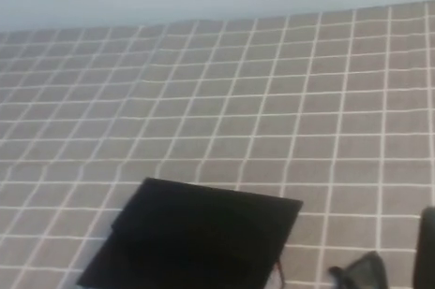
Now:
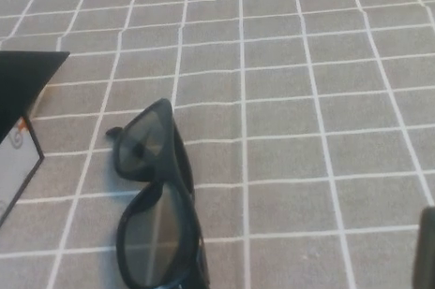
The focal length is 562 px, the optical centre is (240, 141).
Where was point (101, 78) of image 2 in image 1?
[319, 210]
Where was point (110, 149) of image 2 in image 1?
[331, 284]
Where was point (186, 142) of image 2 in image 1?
[390, 287]
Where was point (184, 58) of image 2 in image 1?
[384, 198]
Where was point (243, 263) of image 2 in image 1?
out of view
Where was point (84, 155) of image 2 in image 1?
[313, 287]
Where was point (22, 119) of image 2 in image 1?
[276, 263]
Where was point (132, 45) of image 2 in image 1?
[341, 179]
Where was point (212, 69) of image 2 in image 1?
[408, 214]
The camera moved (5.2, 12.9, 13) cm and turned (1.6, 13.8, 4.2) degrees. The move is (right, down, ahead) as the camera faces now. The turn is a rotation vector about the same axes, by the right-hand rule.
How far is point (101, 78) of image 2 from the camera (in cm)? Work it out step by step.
Same point in image 1: (319, 210)
Lens distortion: small
With the camera's turn undone = (319, 210) rotated by (-1.6, -13.8, -4.2) degrees = (189, 225)
Disparity in y = 225 - 78 = 147 px
Pixels from centre = 225 - 141 = 84 px
Depth = (focal length × move down - pixels from centre × move ahead) / disparity = (562 × 12.9 - 84 × 13) / 147 = (7249.8 - 1092) / 147 = 6157.8 / 147 = 41.9 cm
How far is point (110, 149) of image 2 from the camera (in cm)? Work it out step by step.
Same point in image 1: (331, 284)
Lens distortion: small
With the camera's turn undone = (331, 284) rotated by (-1.6, -13.8, -4.2) degrees = (206, 297)
Disparity in y = 297 - 149 = 148 px
Pixels from centre = 297 - 141 = 156 px
Depth = (focal length × move down - pixels from centre × move ahead) / disparity = (562 × 12.9 - 156 × 13) / 148 = (7249.8 - 2028) / 148 = 5221.8 / 148 = 35.3 cm
